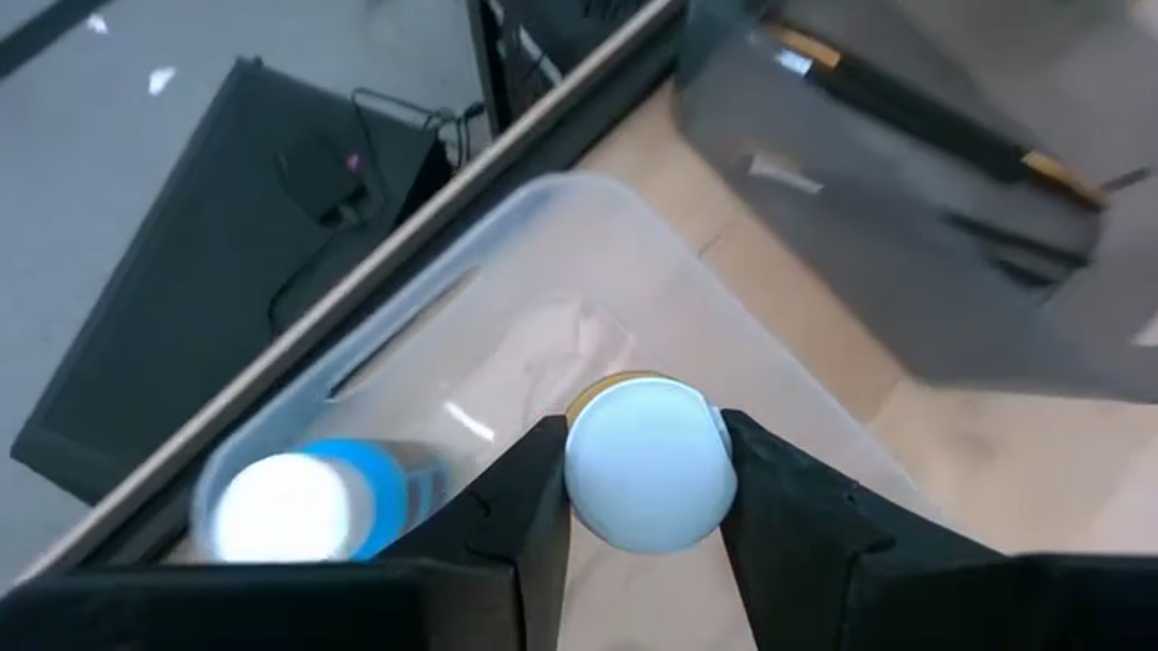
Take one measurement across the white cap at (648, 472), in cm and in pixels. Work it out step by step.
Actual span ≈ 2.6 cm
Edge pixels: (634, 378), (661, 551)
Span in the image = √((661 − 634)² + (551 − 378)²) = 175 px
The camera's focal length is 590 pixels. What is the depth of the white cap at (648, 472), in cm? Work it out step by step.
Distance from the camera = focal length × actual span / span in the image = 590 × 2.6 / 175 = 8.8 cm
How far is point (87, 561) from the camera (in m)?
0.193
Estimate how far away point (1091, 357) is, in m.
0.162
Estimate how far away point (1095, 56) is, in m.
0.235
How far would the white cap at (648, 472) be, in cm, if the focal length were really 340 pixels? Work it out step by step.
Distance from the camera = focal length × actual span / span in the image = 340 × 2.6 / 175 = 5.1 cm
